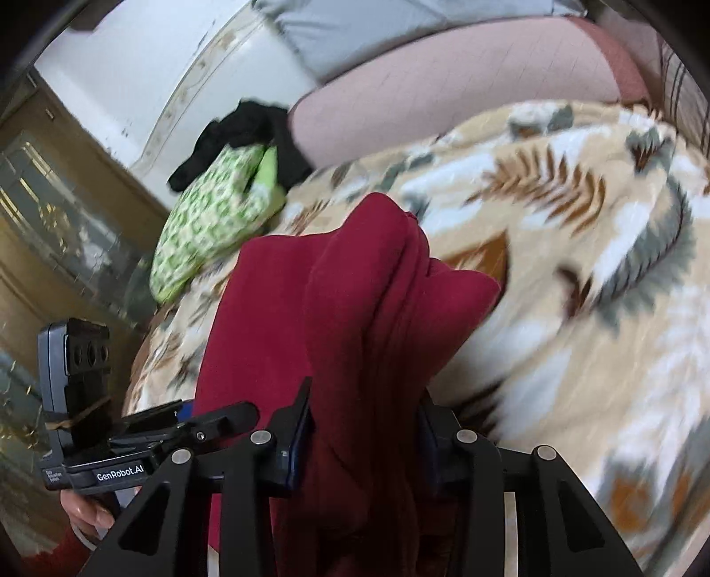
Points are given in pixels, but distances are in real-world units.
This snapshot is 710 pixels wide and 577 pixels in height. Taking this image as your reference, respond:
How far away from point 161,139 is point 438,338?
4.176 feet

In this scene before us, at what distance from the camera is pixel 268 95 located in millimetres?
590

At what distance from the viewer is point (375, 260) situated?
9.4 cm

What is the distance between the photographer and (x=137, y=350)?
887 mm

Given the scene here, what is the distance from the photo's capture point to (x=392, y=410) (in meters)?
0.10

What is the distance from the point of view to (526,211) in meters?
0.22

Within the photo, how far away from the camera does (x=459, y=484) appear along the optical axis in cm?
6.4

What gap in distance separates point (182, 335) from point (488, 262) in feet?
1.98

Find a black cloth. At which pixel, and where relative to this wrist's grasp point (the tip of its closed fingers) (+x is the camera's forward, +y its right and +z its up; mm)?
(249, 129), offset (354, -244, 456)

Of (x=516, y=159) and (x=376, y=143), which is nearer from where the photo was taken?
(x=516, y=159)

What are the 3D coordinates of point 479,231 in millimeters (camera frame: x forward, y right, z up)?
(244, 121, 82)

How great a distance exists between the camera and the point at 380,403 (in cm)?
9.5

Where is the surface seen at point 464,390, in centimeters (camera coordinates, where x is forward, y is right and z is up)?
(17.2, 7.4, -5.2)

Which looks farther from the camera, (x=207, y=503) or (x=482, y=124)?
(x=482, y=124)

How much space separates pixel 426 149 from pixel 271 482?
1.459 feet

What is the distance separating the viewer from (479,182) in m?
0.27

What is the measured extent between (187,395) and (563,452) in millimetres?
467

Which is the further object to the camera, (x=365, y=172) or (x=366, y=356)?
(x=365, y=172)
